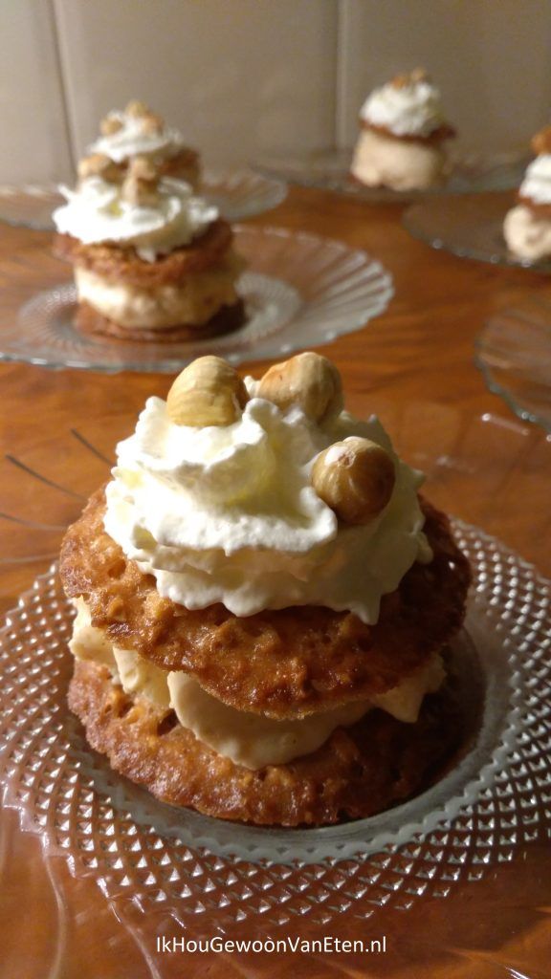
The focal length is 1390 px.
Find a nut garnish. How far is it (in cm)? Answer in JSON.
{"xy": [354, 479], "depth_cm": 25.9}
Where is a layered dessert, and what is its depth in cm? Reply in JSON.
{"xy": [265, 603], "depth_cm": 26.4}
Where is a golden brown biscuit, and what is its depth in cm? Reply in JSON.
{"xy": [269, 638], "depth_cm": 26.3}
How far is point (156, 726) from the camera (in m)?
0.29
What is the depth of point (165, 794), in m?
0.28
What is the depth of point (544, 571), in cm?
34.0
